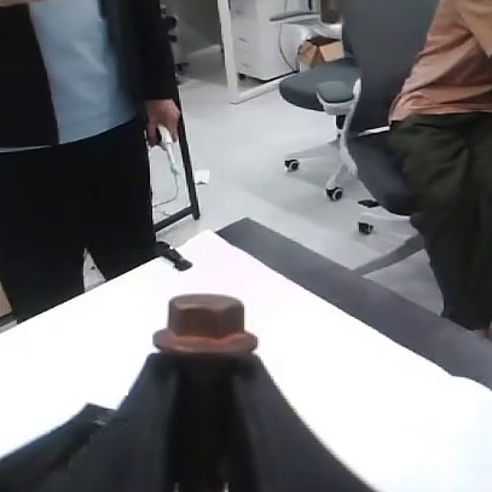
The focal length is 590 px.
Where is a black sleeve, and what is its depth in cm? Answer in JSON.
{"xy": [148, 36], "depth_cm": 106.3}
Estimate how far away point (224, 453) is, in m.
0.112
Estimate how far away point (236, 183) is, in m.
2.639
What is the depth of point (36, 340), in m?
0.724
